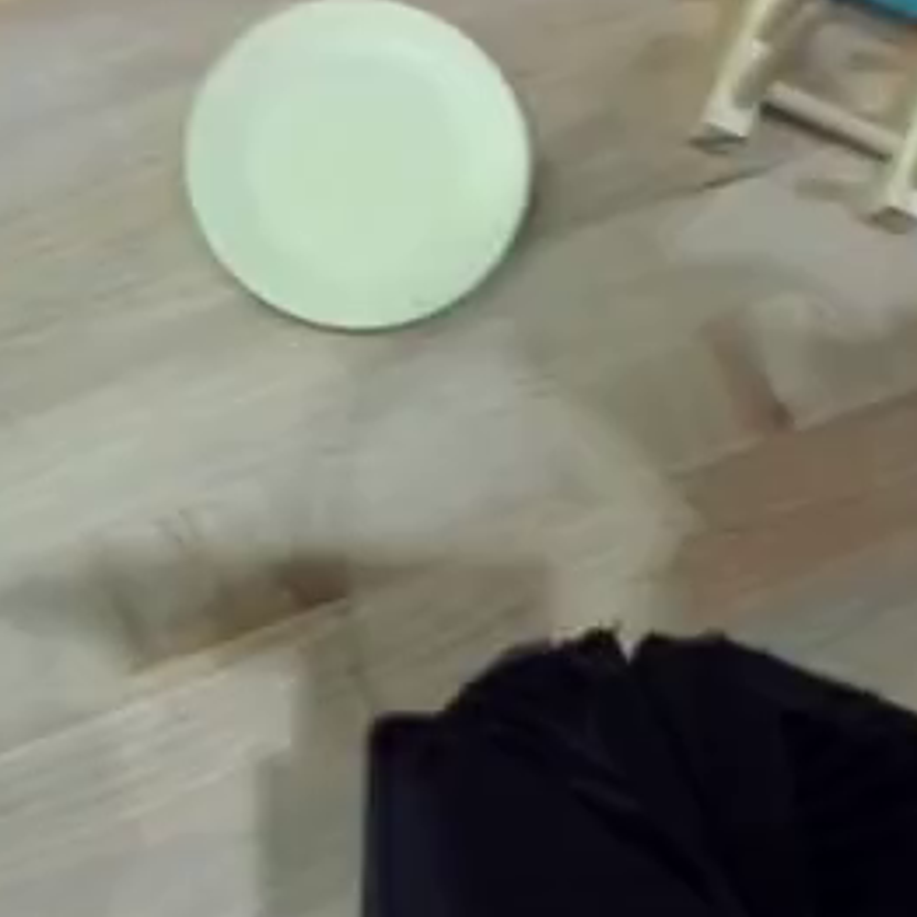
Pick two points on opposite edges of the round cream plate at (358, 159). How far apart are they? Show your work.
Actual size ≈ 11.5 cm
Edges: (187, 162), (530, 162)
Size in the image = 530 - 187 = 343 px
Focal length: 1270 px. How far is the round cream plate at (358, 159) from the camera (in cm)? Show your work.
Depth = focal length · actual size / size in the image = 1270 · 11.5 / 343 = 42.6 cm
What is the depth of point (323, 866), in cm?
41.0
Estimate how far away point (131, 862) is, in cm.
40.6
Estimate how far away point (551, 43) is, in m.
0.443
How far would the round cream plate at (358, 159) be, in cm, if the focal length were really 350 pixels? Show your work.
Depth = focal length · actual size / size in the image = 350 · 11.5 / 343 = 11.7 cm
